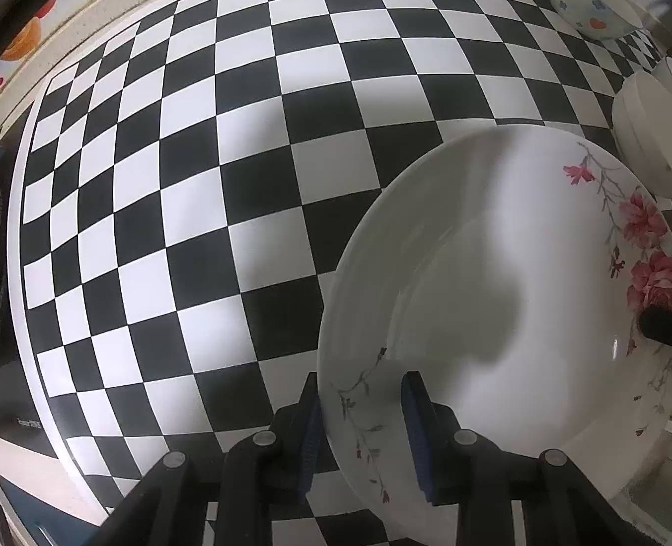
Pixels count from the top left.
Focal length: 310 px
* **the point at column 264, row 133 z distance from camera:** 15 cm
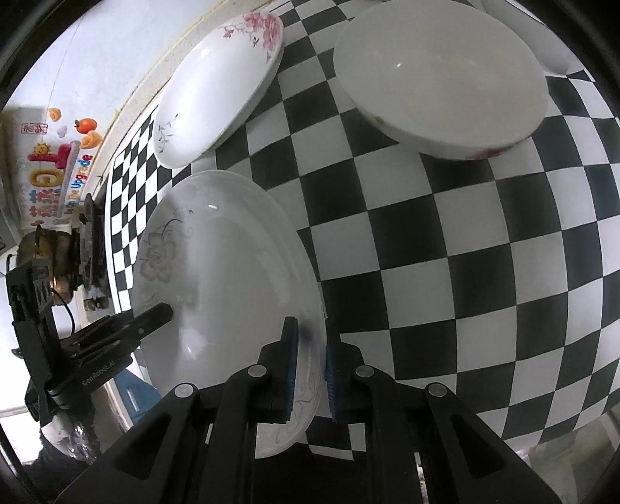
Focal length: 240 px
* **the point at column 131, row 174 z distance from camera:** 34 cm
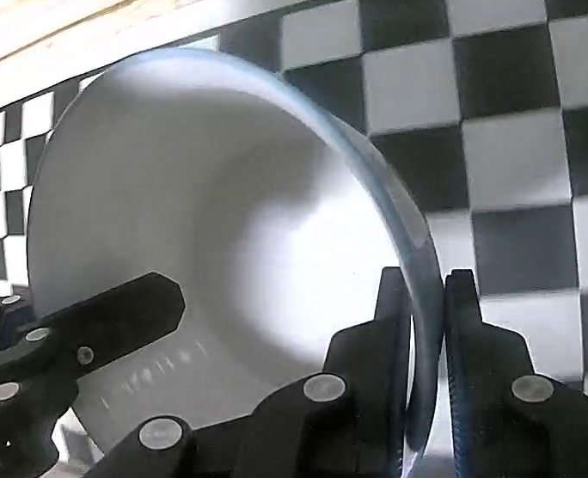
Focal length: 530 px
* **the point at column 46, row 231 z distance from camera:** 15 cm
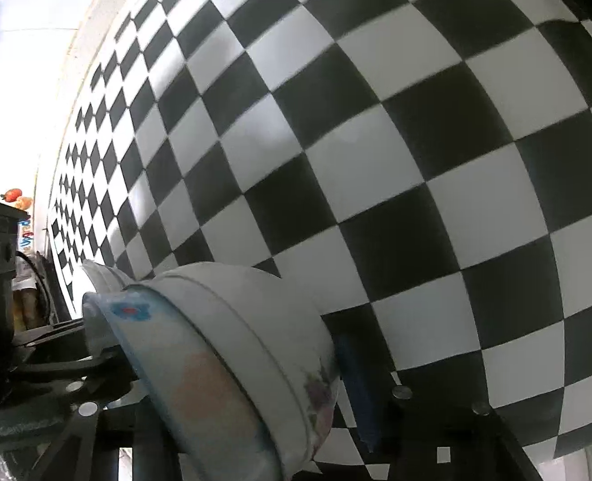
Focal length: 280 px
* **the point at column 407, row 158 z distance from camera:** 10 cm
